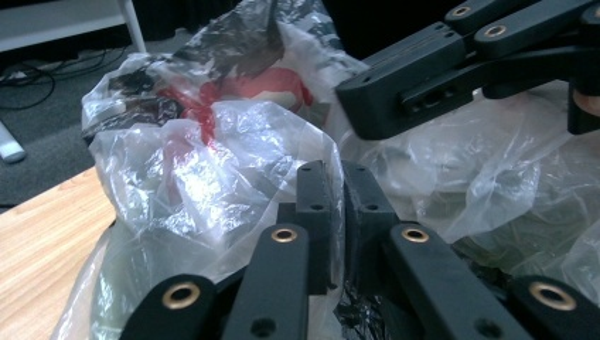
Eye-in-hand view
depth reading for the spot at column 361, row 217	0.08 meters.
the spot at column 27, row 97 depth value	1.45 meters.
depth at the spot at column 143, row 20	1.90 meters.
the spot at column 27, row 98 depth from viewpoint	1.45 meters.
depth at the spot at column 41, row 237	0.33 meters.
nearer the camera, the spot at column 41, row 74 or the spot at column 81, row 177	The spot at column 81, row 177.
